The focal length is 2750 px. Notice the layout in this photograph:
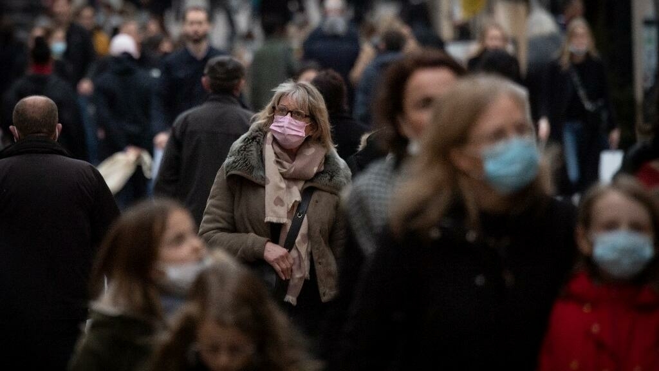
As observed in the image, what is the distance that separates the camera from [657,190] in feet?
30.4

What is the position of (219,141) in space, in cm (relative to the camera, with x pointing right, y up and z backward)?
(-71, 28, -1759)

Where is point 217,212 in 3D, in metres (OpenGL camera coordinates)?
(-0.56, -0.13, -13.59)

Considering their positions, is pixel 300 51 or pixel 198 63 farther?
pixel 300 51

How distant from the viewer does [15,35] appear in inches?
1571

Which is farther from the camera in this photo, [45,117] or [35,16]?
[35,16]

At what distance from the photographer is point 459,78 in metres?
8.75

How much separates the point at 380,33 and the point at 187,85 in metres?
9.15

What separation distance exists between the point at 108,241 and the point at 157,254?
27cm

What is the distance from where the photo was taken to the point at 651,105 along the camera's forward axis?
34.1 feet

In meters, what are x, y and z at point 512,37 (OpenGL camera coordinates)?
(2.76, 2.22, -41.41)

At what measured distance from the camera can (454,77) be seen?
29.3 feet

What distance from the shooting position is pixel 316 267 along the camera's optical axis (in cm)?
1341

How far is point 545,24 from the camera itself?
30.2 m

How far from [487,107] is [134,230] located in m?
1.29

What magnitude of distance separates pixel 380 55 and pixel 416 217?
19.3 meters

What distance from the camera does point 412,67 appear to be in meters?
8.98

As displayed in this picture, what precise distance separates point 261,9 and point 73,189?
32282 mm

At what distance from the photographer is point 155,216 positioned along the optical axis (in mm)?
8422

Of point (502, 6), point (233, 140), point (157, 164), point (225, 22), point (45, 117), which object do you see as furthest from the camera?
point (225, 22)

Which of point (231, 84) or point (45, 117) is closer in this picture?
point (45, 117)

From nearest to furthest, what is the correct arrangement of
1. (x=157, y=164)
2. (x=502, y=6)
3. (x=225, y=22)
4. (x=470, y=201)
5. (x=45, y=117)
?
1. (x=470, y=201)
2. (x=45, y=117)
3. (x=157, y=164)
4. (x=502, y=6)
5. (x=225, y=22)

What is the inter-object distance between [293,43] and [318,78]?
30010 millimetres
